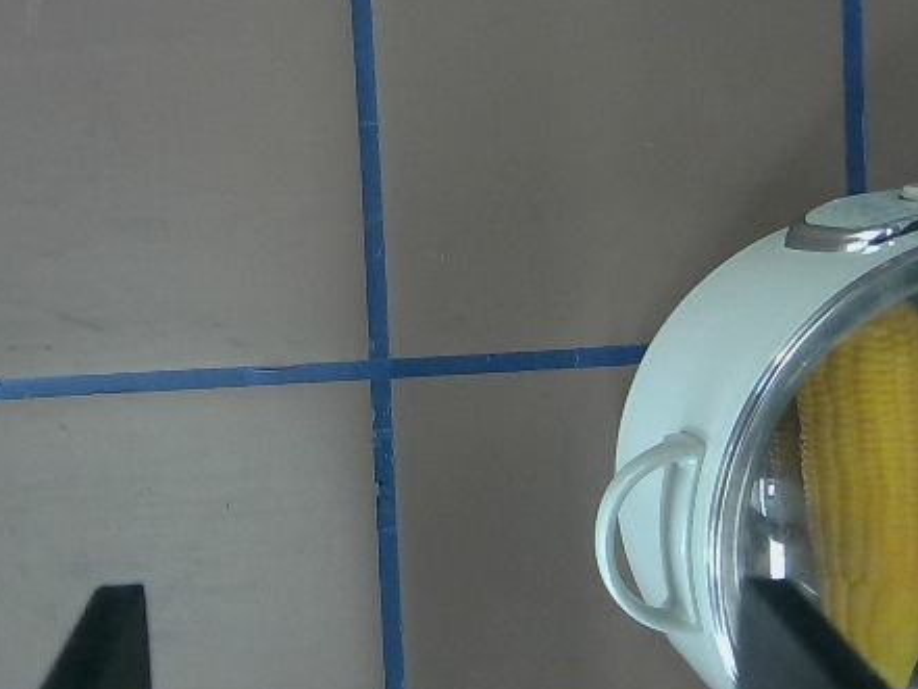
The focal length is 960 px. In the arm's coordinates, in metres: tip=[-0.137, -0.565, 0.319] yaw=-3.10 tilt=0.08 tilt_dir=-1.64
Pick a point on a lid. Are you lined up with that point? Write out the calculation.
Lid: at (869, 488)
Going straight down, the gripper lands at: (379, 353)
Offset right in the image ≈ 0.198 m
Offset up in the image ≈ -0.045 m
Image right, in the arm's axes = (cos(yaw), sin(yaw)) = (cos(-3.10), sin(-3.10)) = (-0.999, -0.042)
Image up, in the arm's axes = (-sin(yaw), cos(yaw)) = (0.042, -0.999)
Move = offset right · image right + offset up · image up = 0.198 · (-0.999, -0.042) + (-0.045) · (0.042, -0.999) = (-0.200, 0.037) m
New position = tip + move = (-0.137, -0.565) + (-0.200, 0.037) = (-0.337, -0.528) m
Distance to move = √((-0.200)² + 0.037²) = 0.203 m
Lined up (within 0.02 m)? 0.203 ≥ 0.02, so no
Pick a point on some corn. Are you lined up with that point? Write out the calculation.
Corn: at (864, 415)
Going straight down, the gripper lands at: (379, 353)
Offset right in the image ≈ 0.195 m
Offset up in the image ≈ -0.014 m
Image right, in the arm's axes = (cos(yaw), sin(yaw)) = (cos(-3.10), sin(-3.10)) = (-0.999, -0.042)
Image up, in the arm's axes = (-sin(yaw), cos(yaw)) = (0.042, -0.999)
Move = offset right · image right + offset up · image up = 0.195 · (-0.999, -0.042) + (-0.014) · (0.042, -0.999) = (-0.195, 0.006) m
New position = tip + move = (-0.137, -0.565) + (-0.195, 0.006) = (-0.332, -0.559) m
Distance to move = √((-0.195)² + 0.006²) = 0.195 m
Lined up (within 0.02 m)? 0.195 ≥ 0.02, so no
